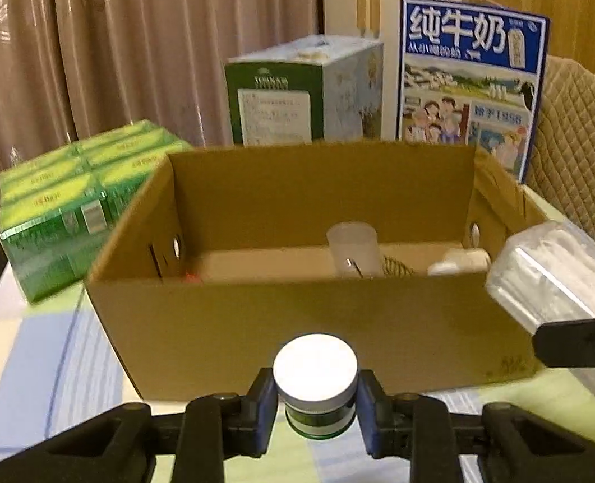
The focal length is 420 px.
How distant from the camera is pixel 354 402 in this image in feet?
0.453

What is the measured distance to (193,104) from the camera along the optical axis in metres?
1.363

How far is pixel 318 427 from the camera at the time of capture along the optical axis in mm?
139

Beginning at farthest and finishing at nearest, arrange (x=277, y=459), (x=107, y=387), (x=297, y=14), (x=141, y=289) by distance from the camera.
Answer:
(x=297, y=14) → (x=107, y=387) → (x=277, y=459) → (x=141, y=289)

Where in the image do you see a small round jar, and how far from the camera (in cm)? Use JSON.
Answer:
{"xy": [316, 391], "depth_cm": 13.3}

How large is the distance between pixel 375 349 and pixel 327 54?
1.191 ft

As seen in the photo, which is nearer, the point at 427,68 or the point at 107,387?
the point at 107,387

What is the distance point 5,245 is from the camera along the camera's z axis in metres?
0.370

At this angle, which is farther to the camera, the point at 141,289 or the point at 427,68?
the point at 427,68

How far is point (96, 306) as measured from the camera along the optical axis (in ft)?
0.824

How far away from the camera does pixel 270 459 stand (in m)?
0.272

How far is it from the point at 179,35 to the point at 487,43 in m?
1.051

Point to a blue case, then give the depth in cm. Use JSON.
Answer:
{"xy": [470, 83], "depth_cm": 56.7}

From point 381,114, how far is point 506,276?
575 millimetres

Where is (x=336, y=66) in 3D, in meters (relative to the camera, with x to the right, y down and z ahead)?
(0.042, -0.202, 0.452)

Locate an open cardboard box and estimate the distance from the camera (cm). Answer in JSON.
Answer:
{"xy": [308, 312], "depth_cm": 25.2}

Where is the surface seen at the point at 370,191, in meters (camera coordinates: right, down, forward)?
(0.078, -0.054, 0.441)

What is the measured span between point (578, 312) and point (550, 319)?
1.3 centimetres

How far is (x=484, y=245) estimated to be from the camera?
0.409 m

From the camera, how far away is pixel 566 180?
2.507 feet
